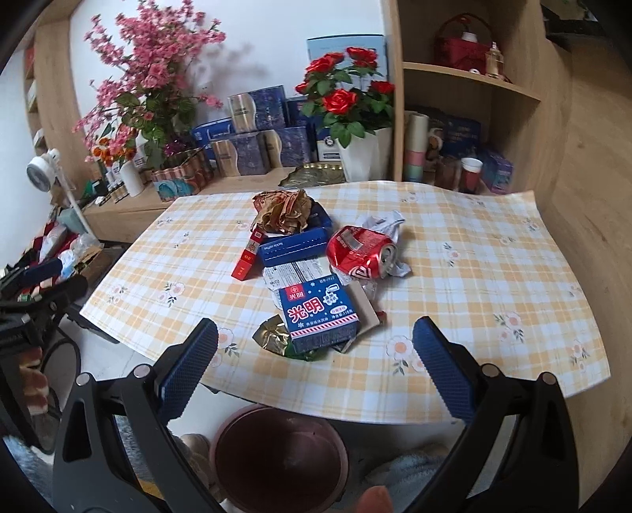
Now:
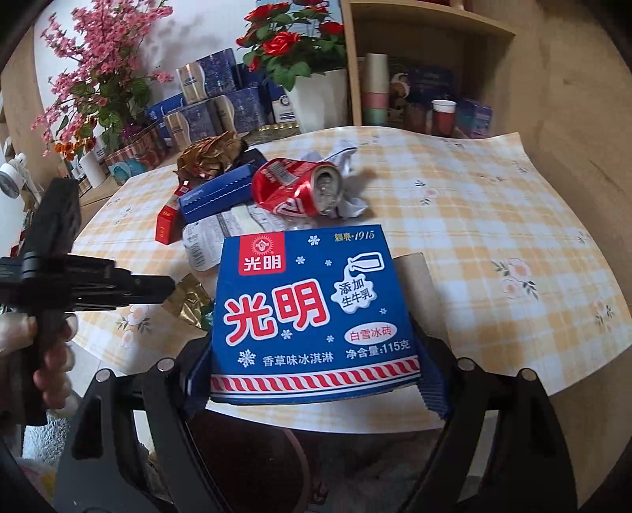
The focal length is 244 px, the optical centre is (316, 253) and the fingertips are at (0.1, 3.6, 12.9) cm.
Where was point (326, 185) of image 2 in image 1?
[387, 257]
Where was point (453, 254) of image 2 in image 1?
[466, 308]
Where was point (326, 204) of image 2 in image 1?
[384, 270]
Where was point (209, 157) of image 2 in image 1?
[290, 217]
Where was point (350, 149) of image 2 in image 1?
[400, 221]
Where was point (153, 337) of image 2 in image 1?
[242, 360]
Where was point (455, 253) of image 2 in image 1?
[468, 307]
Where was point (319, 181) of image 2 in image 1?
[383, 255]
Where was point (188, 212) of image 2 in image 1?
[267, 259]
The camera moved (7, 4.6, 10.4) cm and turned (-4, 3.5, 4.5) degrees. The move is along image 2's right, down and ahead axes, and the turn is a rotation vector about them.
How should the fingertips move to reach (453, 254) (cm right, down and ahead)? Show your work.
Match in image 1: (466, 308)
Lens distortion: too large to triangulate
Depth by eye: about 25.0 cm
Right of the camera: about 15.8 cm
Down from the camera: about 0.2 cm
Offset = (right, down, depth) - fingertips = (15.8, 0.2, 25.0) - (0.1, 3.6, 12.9) = (15.7, -3.4, 12.1) cm
Is that point where the fingertips would close? no
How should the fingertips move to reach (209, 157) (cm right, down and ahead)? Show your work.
Match in image 1: (290, 217)
Lens distortion: too large to triangulate
Depth by eye: about 28.1 cm
Right of the camera: about -14.1 cm
Down from the camera: about -12.6 cm
Offset = (right, down, depth) - fingertips = (-14.1, -12.6, 28.1) - (0.1, 3.6, 12.9) = (-14.2, -16.2, 15.2) cm
Is that point where the fingertips would close? no
